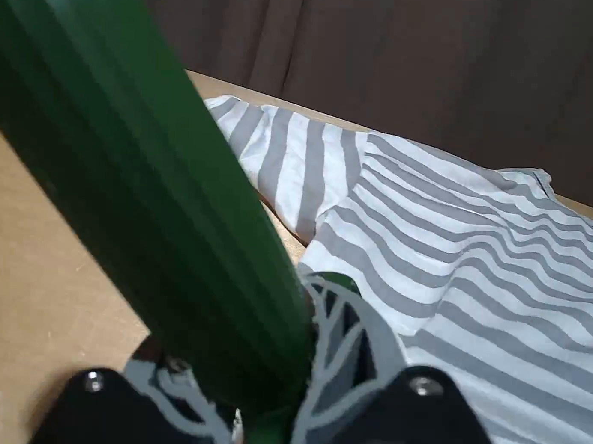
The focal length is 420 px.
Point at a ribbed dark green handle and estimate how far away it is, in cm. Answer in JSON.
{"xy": [65, 57], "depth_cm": 5.4}
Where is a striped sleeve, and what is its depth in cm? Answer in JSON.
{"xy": [301, 164], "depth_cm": 28.9}
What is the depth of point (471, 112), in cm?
95.8
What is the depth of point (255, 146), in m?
0.29
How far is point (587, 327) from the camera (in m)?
0.23
